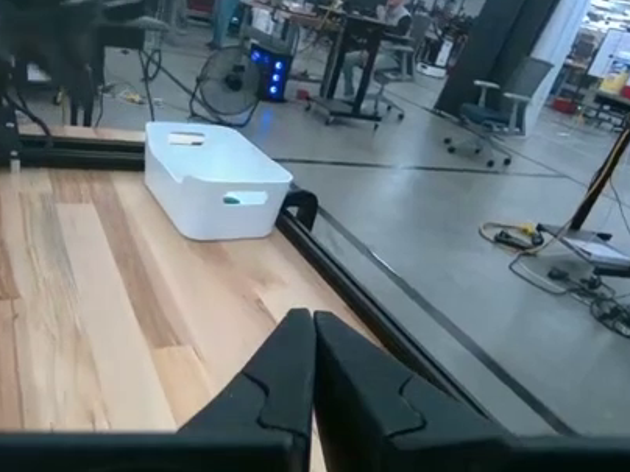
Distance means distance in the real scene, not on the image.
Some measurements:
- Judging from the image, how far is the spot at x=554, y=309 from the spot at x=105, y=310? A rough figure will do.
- 2.7 m.
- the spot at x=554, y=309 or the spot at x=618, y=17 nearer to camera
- The spot at x=554, y=309.
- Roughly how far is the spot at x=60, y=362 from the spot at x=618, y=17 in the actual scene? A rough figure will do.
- 5.8 m.
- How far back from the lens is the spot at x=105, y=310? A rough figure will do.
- 0.4 m.
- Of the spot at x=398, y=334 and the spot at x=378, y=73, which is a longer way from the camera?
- The spot at x=378, y=73.
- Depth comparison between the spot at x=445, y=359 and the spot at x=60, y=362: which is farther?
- The spot at x=445, y=359.
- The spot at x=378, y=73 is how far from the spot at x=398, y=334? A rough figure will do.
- 5.2 m.
